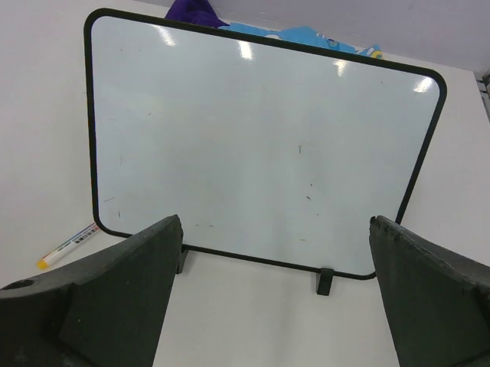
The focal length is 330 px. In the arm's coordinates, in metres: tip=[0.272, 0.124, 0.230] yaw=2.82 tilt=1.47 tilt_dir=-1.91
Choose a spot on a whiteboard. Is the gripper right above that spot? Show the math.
Whiteboard: pixel (259, 138)
Where the gripper would land: (247, 320)
Error right in the picture ≈ -0.002 m
Error up in the picture ≈ 0.126 m
Picture right, in the arm's axes = (cos(yaw), sin(yaw)) = (cos(2.82), sin(2.82)) = (-0.949, 0.316)
Picture up, in the arm's axes = (-sin(yaw), cos(yaw)) = (-0.316, -0.949)
Move = error right × picture right + error up × picture up = -0.002 × (-0.949, 0.316) + 0.126 × (-0.316, -0.949) = (-0.038, -0.120) m
New position = tip + move = (0.272, 0.124) + (-0.038, -0.120) = (0.234, 0.004) m
Length of the move = √((-0.038)² + (-0.120)²) = 0.126 m
Lined up (within 0.02 m)? 0.126 ≥ 0.02, so no
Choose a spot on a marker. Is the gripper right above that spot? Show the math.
Marker: pixel (91, 229)
Where the gripper would land: (247, 320)
Error right in the picture ≈ -0.171 m
Error up in the picture ≈ 0.086 m
Picture right, in the arm's axes = (cos(yaw), sin(yaw)) = (cos(2.82), sin(2.82)) = (-0.949, 0.316)
Picture up, in the arm's axes = (-sin(yaw), cos(yaw)) = (-0.316, -0.949)
Move = error right × picture right + error up × picture up = -0.171 × (-0.949, 0.316) + 0.086 × (-0.316, -0.949) = (0.135, -0.136) m
New position = tip + move = (0.272, 0.124) + (0.135, -0.136) = (0.407, -0.012) m
Length of the move = √(0.135² + (-0.136)²) = 0.192 m
Lined up (within 0.02 m)? 0.192 ≥ 0.02, so no
